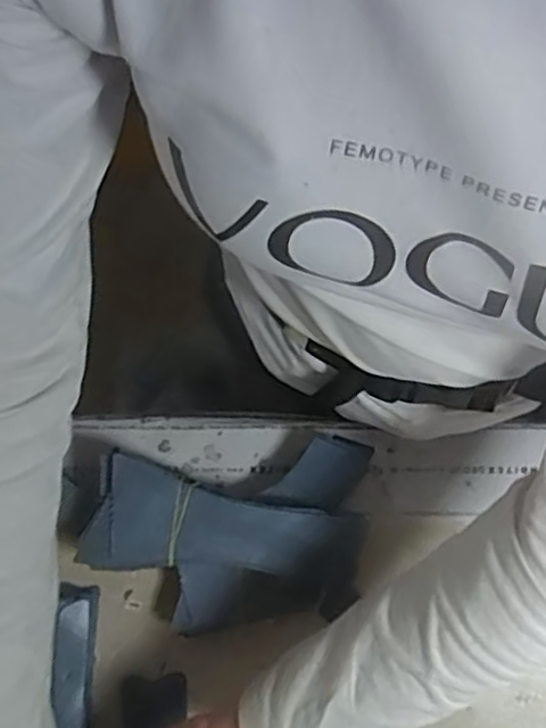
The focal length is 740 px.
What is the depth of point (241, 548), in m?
0.45
